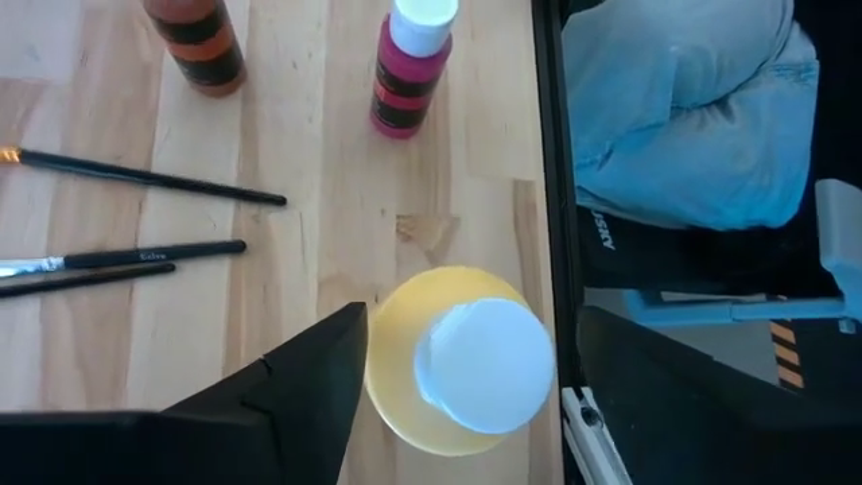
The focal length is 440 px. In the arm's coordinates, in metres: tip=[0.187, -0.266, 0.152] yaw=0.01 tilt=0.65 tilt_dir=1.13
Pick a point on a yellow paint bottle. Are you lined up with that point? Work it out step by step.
Yellow paint bottle: pixel (465, 356)
Going straight down, the gripper lands at: (475, 322)
Error right in the image: about -0.012 m
Error up in the image: about -0.008 m
Image right, in the arm's axes = (cos(yaw), sin(yaw)) = (cos(0.01), sin(0.01)) = (1.000, 0.010)
Image up, in the arm's axes = (-sin(yaw), cos(yaw)) = (-0.010, 1.000)
Move = error right * image right + error up * image up = -0.012 * (1.000, 0.010) + (-0.008) * (-0.010, 1.000) = (-0.012, -0.008) m
New position = tip + move = (0.187, -0.266) + (-0.012, -0.008) = (0.175, -0.274) m
Length of the move = sqrt((-0.012)^2 + (-0.008)^2) = 0.014 m
Lined up (within 0.02 m)? 0.014 < 0.02, so yes
